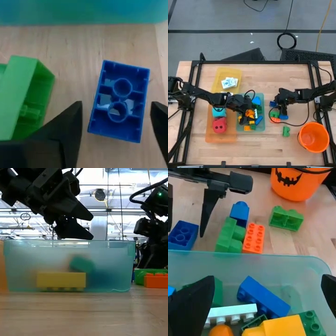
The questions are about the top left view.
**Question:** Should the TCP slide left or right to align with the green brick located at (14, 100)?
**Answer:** left

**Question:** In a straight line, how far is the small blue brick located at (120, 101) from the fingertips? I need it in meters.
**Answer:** 0.009

